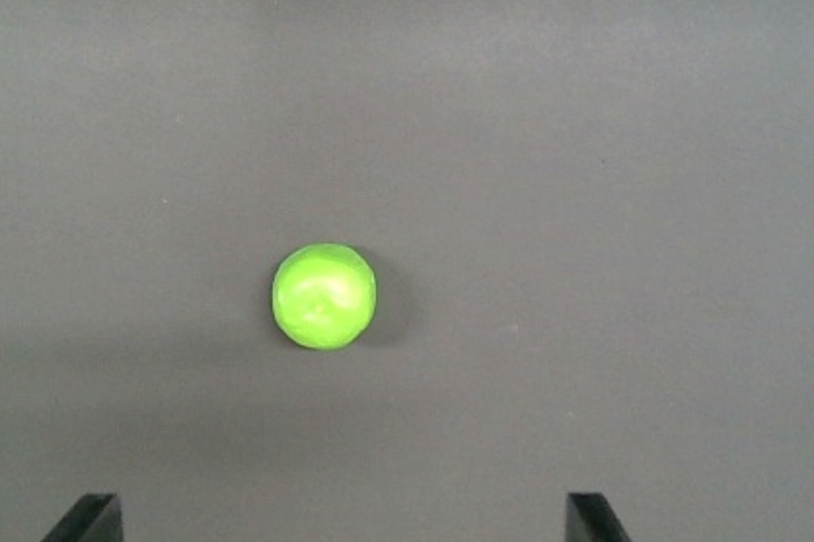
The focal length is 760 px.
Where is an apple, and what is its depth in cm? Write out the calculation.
Pixel: (326, 295)
Edge pixels: (271, 297), (376, 297)
Apparent span = 376 − 271 = 105 px
Real span ≈ 7.7 cm
Depth = focal length × real span / apparent span = 760 × 7.7 / 105 = 55.7 cm
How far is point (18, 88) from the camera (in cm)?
58.0
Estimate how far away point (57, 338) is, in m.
0.615
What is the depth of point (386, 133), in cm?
58.4
